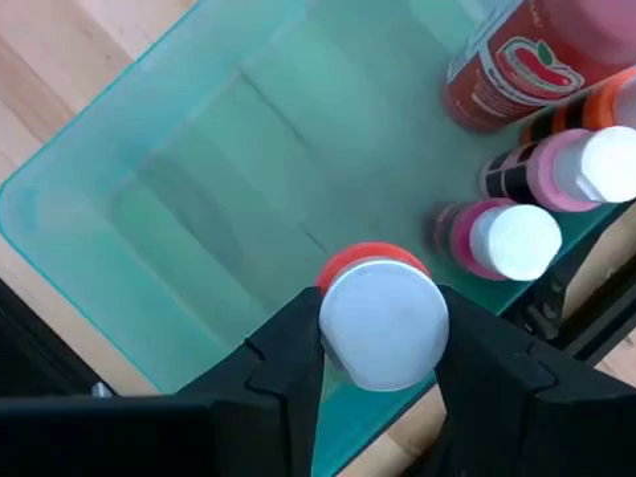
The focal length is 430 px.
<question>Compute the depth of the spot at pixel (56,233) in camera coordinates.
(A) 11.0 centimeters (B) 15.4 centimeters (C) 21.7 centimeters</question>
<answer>(C)</answer>
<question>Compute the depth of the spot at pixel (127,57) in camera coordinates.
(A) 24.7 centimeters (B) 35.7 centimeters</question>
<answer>(A)</answer>
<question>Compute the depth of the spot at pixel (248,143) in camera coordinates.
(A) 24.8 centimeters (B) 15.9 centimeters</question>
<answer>(A)</answer>
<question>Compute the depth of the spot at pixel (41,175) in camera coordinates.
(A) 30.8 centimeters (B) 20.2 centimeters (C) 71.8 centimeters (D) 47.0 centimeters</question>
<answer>(B)</answer>
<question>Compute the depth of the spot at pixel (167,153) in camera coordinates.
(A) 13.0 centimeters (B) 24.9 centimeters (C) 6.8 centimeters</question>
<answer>(B)</answer>
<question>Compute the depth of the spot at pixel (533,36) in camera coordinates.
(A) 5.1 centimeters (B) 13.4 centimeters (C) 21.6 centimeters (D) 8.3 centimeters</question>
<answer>(B)</answer>
